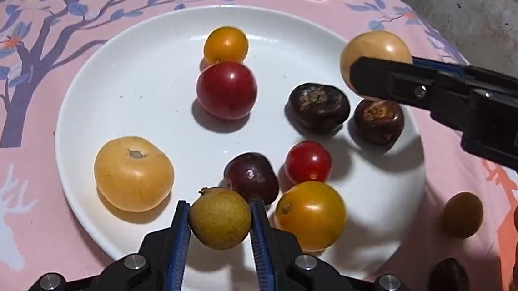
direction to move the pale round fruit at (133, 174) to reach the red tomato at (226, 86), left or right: right
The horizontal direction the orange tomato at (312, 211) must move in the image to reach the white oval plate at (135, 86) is left.
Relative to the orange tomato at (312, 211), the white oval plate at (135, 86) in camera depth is farther.
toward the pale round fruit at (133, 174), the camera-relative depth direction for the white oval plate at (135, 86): closer
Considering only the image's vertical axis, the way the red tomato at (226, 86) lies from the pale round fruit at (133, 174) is up.
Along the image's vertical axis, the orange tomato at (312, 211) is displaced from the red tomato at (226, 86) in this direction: down.
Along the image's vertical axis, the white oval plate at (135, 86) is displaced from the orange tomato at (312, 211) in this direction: up.
